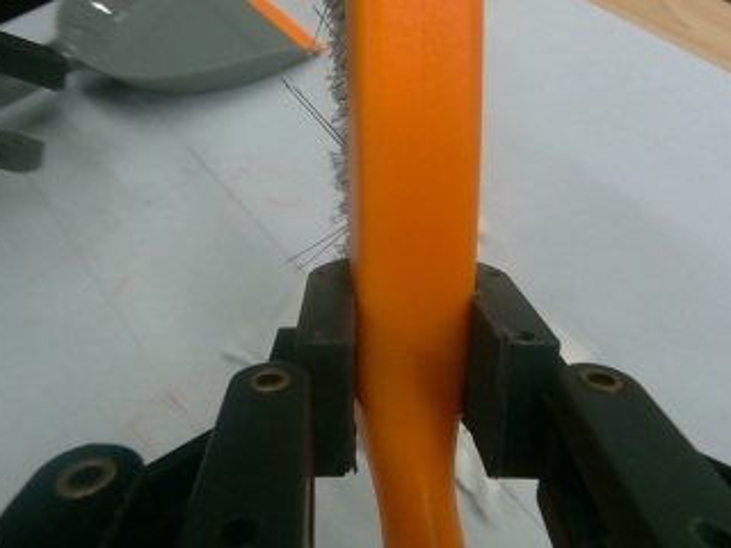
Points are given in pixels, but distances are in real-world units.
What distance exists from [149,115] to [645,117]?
1.067ft

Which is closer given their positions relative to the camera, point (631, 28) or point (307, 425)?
point (307, 425)

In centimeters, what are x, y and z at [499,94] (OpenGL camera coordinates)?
(8.8, 11.8, -32.8)

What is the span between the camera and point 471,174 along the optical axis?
0.09 meters

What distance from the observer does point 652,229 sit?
10.76 inches

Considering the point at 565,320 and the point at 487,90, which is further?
the point at 487,90

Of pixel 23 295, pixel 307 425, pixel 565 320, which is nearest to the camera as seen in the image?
pixel 307 425

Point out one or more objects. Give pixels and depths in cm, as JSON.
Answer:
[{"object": "handle", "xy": [414, 229], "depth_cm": 8.6}]

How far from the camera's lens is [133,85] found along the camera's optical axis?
13.13 inches

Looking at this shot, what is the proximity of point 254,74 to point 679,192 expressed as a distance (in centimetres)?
27.9

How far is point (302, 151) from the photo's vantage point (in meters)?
0.32

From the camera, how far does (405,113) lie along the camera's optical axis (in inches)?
3.27

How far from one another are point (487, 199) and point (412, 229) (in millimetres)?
213

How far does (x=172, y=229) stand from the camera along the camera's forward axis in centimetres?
29.4

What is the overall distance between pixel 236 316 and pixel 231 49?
0.21 meters

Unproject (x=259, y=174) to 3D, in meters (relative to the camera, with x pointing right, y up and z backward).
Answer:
(-0.066, 0.062, -0.309)

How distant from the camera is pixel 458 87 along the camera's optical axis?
0.08 metres

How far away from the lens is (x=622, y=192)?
0.937 ft
